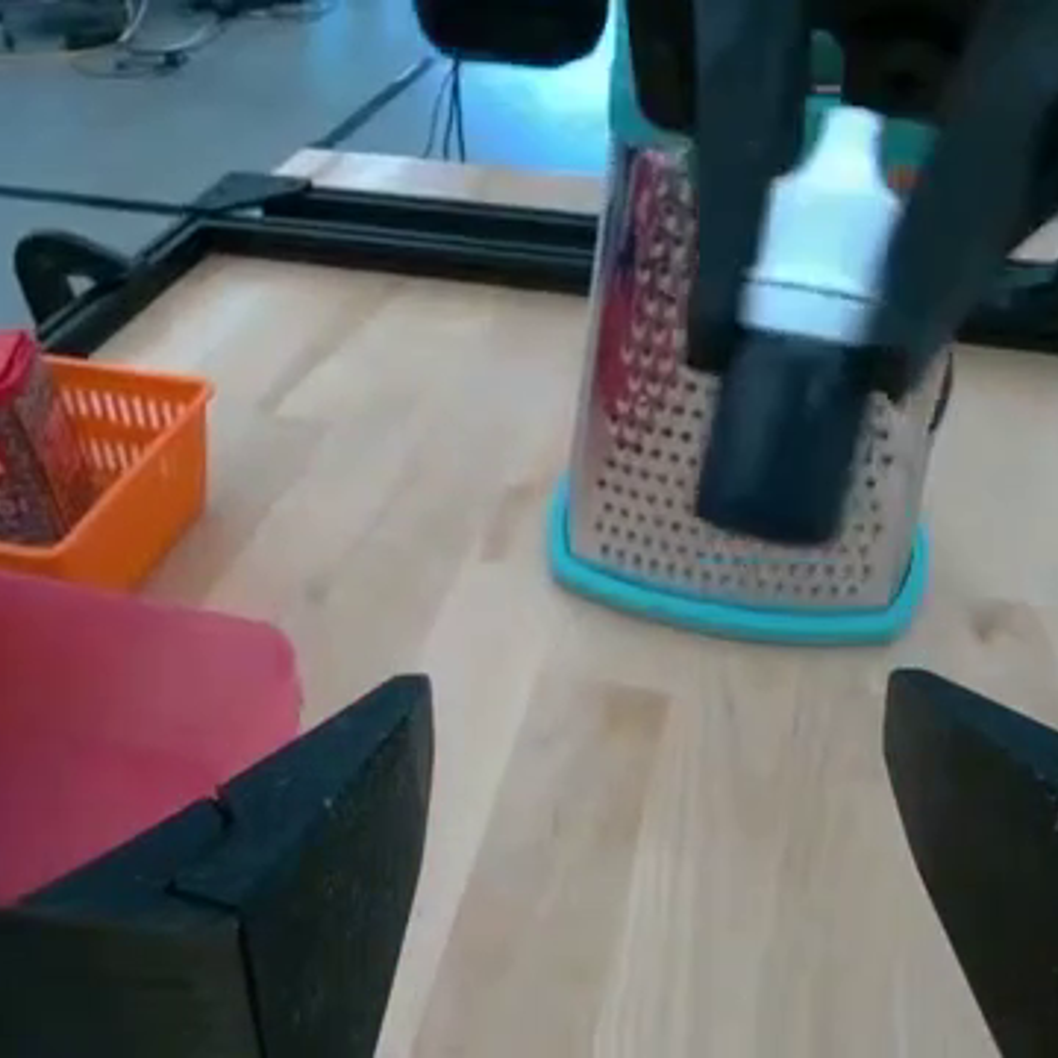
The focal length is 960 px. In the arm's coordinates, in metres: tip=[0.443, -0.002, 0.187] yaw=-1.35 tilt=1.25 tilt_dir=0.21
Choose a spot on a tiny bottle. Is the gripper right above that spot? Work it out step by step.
Tiny bottle: pixel (786, 383)
Spot straight below the gripper: below the picture
Gap right in the picture ≈ 0.013 m
Gap up in the picture ≈ 0.019 m
Picture right, in the arm's axes = (cos(yaw), sin(yaw)) = (cos(-1.35), sin(-1.35)) = (0.219, -0.976)
Picture up, in the arm's axes = (-sin(yaw), cos(yaw)) = (0.976, 0.219)
Move = gap right × picture right + gap up × picture up = 0.013 × (0.219, -0.976) + 0.019 × (0.976, 0.219) = (0.021, -0.009) m
Goal = tip + move = (0.443, -0.002) + (0.021, -0.009) = (0.464, -0.011) m
Distance to move = √(0.021² + (-0.009)²) = 0.023 m
Lined up (within 0.02 m)? 0.023 ≥ 0.02, so no
